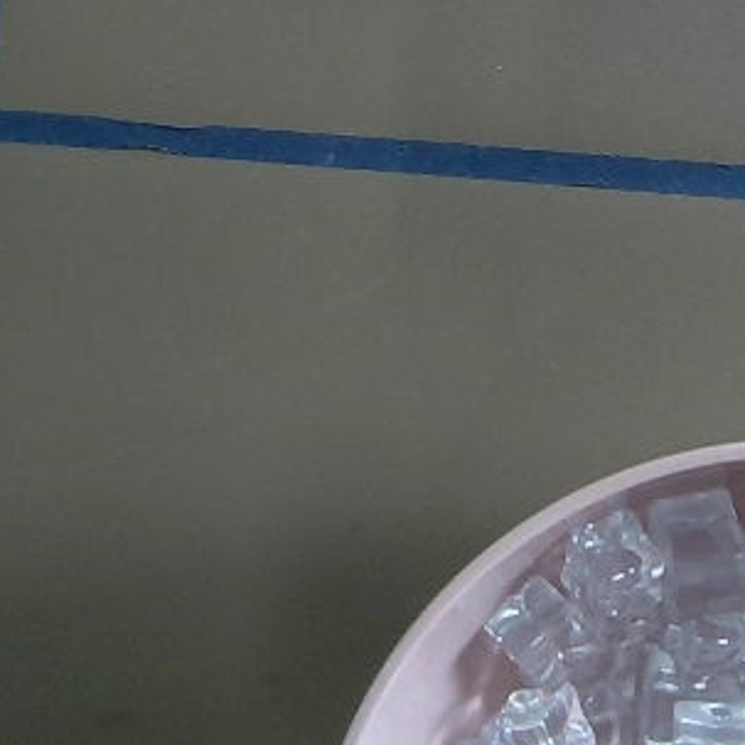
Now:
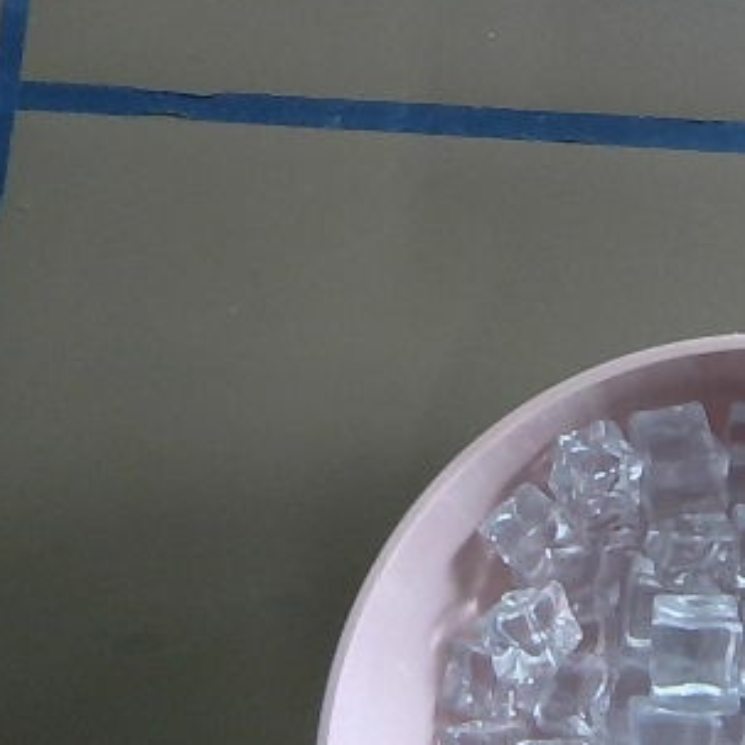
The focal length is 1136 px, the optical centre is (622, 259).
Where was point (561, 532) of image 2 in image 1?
[574, 631]
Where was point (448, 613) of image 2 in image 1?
[450, 715]
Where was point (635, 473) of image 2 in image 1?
[656, 572]
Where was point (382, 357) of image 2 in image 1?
[378, 417]
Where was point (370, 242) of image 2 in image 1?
[366, 291]
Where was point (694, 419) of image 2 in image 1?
[720, 507]
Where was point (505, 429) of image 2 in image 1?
[516, 540]
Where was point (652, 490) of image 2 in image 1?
[674, 588]
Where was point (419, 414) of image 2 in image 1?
[418, 479]
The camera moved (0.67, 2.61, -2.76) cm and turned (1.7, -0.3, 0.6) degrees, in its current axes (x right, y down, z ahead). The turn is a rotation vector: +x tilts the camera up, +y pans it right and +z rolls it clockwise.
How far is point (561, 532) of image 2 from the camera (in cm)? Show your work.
Match in image 1: (574, 631)
Lens distortion: small
With the camera's turn undone = (574, 631) rotated by (-1.7, 0.3, -0.6) degrees = (584, 669)
Shift in y = 669 - 532 = 137 px
Pixels from centre = 669 - 259 = 410 px
Depth = (focal length × move down - pixels from centre × move ahead) / shift = (1136 × 2.61 - 410 × (-2.76)) / 137 = (2964.96 - (-1131.6)) / 137 = 4096.56 / 137 = 29.9 cm
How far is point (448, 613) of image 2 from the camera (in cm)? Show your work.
Match in image 1: (450, 715)
Lens distortion: small
With the camera's turn undone = (450, 715) rotated by (-1.7, 0.3, -0.6) degrees = (459, 756)
Shift in y = 756 - 613 = 143 px
Pixels from centre = 756 - 259 = 497 px
Depth = (focal length × move down - pixels from centre × move ahead) / shift = (1136 × 2.61 - 497 × (-2.76)) / 143 = (2964.96 - (-1371.72)) / 143 = 4336.68 / 143 = 30.3 cm
